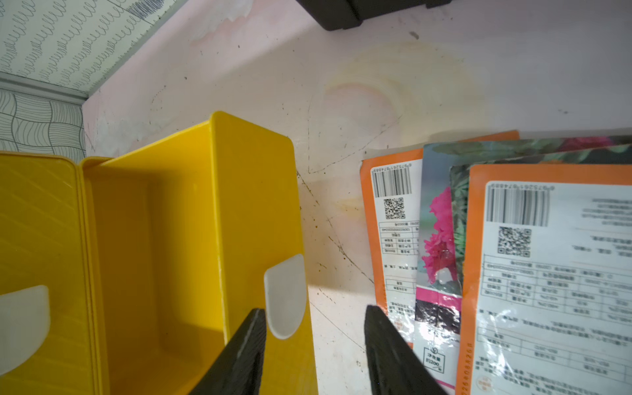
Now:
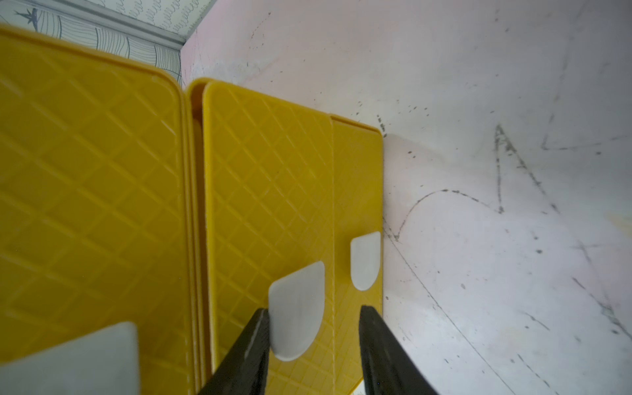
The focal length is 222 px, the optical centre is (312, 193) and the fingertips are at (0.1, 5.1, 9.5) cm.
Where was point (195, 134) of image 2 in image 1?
[86, 187]
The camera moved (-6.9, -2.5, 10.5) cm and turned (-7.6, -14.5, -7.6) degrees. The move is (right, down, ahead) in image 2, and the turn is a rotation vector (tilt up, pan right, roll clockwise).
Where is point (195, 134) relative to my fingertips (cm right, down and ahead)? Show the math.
In image 1: (86, 187)
Lens distortion: small, but non-square pixels can throw off triangulation
Depth by eye ≈ 8.5 cm
Right of the camera ≈ -4.6 cm
Down from the camera ≈ -2.1 cm
Offset = (right, down, depth) − fingertips = (-4.6, -2.1, 8.5) − (0.1, 5.1, 9.5) = (-4.7, -7.2, -1.0) cm
Between the fingers? no
